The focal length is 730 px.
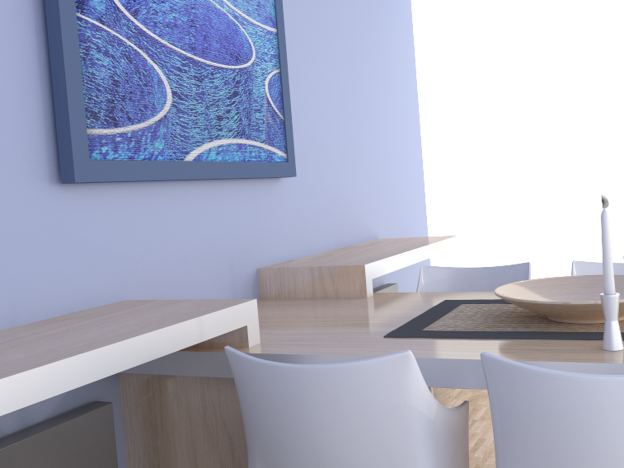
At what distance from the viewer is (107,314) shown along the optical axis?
6.36ft

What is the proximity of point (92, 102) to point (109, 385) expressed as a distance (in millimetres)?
809

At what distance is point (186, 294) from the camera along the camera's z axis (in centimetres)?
248

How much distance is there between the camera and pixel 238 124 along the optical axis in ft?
8.83

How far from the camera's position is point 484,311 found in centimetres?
220

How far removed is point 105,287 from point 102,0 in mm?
821

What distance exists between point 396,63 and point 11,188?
3018 mm

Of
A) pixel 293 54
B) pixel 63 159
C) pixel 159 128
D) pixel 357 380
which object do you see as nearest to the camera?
pixel 357 380

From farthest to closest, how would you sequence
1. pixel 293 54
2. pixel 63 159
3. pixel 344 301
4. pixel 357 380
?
pixel 293 54 > pixel 344 301 > pixel 63 159 > pixel 357 380

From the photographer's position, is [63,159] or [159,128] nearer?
[63,159]

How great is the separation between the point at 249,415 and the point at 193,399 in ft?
1.58

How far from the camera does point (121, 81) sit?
2.14 m

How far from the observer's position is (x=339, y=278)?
274 centimetres

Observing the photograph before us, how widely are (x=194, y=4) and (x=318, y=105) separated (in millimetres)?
1079

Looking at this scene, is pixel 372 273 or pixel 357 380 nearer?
pixel 357 380

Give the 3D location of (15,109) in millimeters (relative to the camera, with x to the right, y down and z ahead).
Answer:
(-758, -317, 1882)

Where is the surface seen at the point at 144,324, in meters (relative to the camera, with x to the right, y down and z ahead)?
(-0.39, 0.21, 1.72)

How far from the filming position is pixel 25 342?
63.3 inches

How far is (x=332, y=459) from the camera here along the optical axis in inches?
59.4

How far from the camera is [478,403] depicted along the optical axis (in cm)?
368

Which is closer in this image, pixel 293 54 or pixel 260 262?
pixel 260 262

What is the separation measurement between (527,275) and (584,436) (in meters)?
1.55

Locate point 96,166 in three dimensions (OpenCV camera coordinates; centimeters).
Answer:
(-59, -19, 203)
